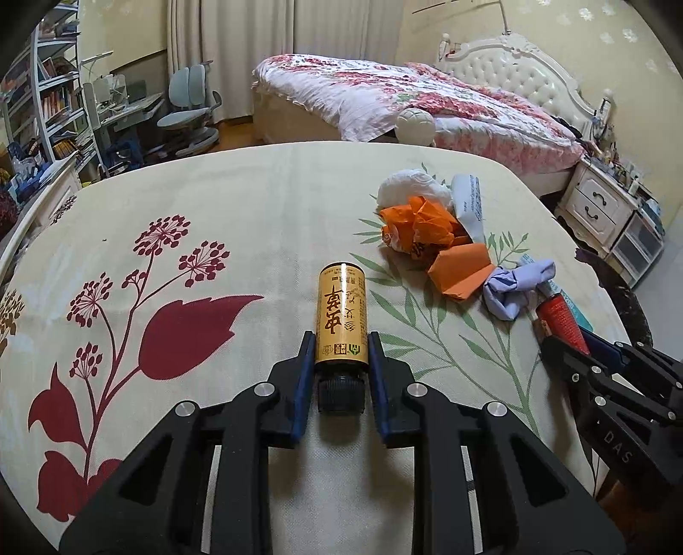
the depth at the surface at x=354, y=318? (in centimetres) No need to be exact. 11 centimetres
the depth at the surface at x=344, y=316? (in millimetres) 110 millimetres
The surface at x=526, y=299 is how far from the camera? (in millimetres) 155 millimetres
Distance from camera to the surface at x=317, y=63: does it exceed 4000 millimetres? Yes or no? no
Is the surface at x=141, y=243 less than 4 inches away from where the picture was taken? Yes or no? no
